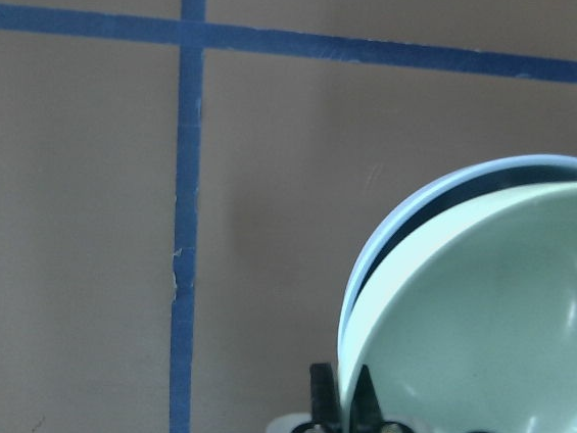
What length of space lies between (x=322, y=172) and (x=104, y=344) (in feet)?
0.428

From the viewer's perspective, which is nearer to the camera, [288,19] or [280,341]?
[288,19]

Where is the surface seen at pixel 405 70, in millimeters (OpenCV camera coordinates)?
(51, -63, 205)

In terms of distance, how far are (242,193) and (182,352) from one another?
0.083 m

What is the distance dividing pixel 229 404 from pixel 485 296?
0.135m

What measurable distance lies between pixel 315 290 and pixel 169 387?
8.6 cm

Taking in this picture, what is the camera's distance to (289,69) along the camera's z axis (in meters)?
0.203

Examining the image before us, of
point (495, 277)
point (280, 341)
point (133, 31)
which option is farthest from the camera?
point (280, 341)

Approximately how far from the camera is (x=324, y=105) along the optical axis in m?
0.206

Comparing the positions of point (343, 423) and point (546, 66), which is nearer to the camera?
point (343, 423)

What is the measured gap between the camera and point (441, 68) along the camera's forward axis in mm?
205

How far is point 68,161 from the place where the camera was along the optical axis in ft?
0.679

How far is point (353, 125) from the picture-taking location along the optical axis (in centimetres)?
20.8

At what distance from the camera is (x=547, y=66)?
0.207m

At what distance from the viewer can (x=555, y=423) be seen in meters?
0.177

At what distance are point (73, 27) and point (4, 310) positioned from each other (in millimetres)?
130

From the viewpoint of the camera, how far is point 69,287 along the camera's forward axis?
219 mm

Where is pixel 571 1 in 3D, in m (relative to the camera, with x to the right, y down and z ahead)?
(0.122, -0.093, 0.202)

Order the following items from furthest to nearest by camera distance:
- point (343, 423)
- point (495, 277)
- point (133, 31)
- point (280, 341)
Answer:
point (280, 341)
point (133, 31)
point (495, 277)
point (343, 423)

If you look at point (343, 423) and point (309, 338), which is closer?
point (343, 423)

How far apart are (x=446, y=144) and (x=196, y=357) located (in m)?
0.154

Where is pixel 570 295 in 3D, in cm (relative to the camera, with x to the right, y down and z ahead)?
(10.5, 2.9, 17.2)

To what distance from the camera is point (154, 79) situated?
0.202 meters
